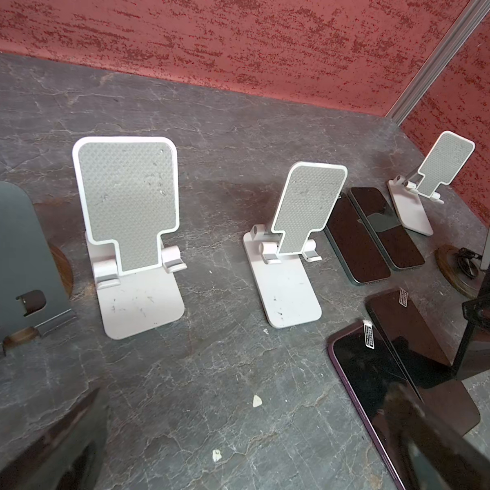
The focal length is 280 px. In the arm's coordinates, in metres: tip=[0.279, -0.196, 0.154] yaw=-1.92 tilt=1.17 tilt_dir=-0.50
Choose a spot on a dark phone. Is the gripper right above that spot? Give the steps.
Dark phone: pixel (369, 371)
Where the gripper would land: (179, 445)
Gap right in the image ≈ 0.181 m
Gap up in the image ≈ 0.059 m
Image right, in the arm's axes = (cos(yaw), sin(yaw)) = (cos(-1.92), sin(-1.92)) = (-0.342, -0.940)
Image up, in the arm's axes = (-sin(yaw), cos(yaw)) = (0.940, -0.342)
Move = gap right × image right + gap up × image up = 0.181 × (-0.342, -0.940) + 0.059 × (0.940, -0.342) = (-0.006, -0.190) m
Target = tip + move = (0.279, -0.196) + (-0.006, -0.190) = (0.273, -0.386) m
Distance to move = √((-0.006)² + (-0.190)²) = 0.190 m
Lined up (within 0.02 m)? 0.190 ≥ 0.02, so no
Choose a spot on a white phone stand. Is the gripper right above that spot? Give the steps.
White phone stand: pixel (124, 167)
Where the gripper would land: (179, 445)
Gap right in the image ≈ -0.073 m
Gap up in the image ≈ 0.136 m
Image right, in the arm's axes = (cos(yaw), sin(yaw)) = (cos(-1.92), sin(-1.92)) = (-0.342, -0.940)
Image up, in the arm's axes = (-sin(yaw), cos(yaw)) = (0.940, -0.342)
Move = gap right × image right + gap up × image up = -0.073 × (-0.342, -0.940) + 0.136 × (0.940, -0.342) = (0.153, 0.022) m
Target = tip + move = (0.279, -0.196) + (0.153, 0.022) = (0.432, -0.174) m
Distance to move = √(0.153² + 0.022²) = 0.155 m
Lined up (within 0.02 m)? 0.155 ≥ 0.02, so no
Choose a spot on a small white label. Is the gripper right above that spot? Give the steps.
Small white label: pixel (366, 324)
Where the gripper would land: (179, 445)
Gap right in the image ≈ 0.190 m
Gap up in the image ≈ 0.106 m
Image right, in the arm's axes = (cos(yaw), sin(yaw)) = (cos(-1.92), sin(-1.92)) = (-0.342, -0.940)
Image up, in the arm's axes = (-sin(yaw), cos(yaw)) = (0.940, -0.342)
Move = gap right × image right + gap up × image up = 0.190 × (-0.342, -0.940) + 0.106 × (0.940, -0.342) = (0.035, -0.215) m
Target = tip + move = (0.279, -0.196) + (0.035, -0.215) = (0.314, -0.411) m
Distance to move = √(0.035² + (-0.215)²) = 0.218 m
Lined up (within 0.02 m)? 0.218 ≥ 0.02, so no
